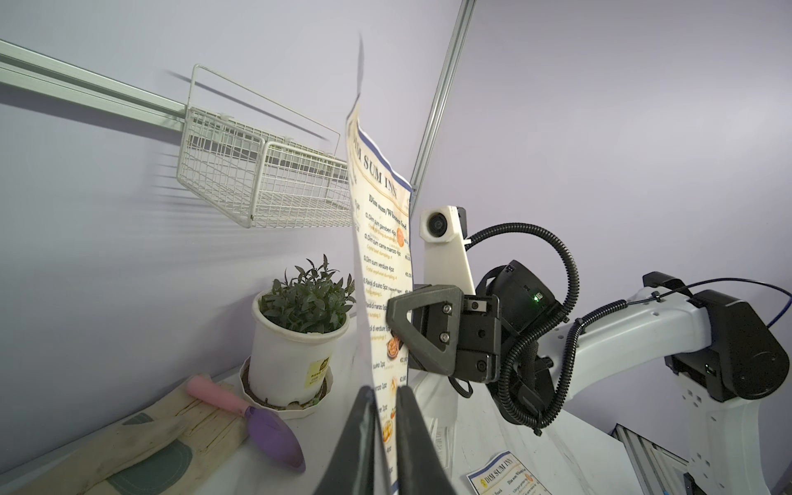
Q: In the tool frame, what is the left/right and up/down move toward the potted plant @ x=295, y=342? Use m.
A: Left: 0.143 meters / down: 0.228 meters.
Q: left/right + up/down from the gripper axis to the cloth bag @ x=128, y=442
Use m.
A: Left: 0.312 meters / down: 0.261 meters.
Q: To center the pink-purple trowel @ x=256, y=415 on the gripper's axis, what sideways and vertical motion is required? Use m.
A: Left: 0.190 meters / down: 0.297 meters.
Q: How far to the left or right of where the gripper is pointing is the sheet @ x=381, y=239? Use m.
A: Left: 0.005 meters.
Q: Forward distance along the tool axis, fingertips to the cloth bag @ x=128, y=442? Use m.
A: 0.133 meters.
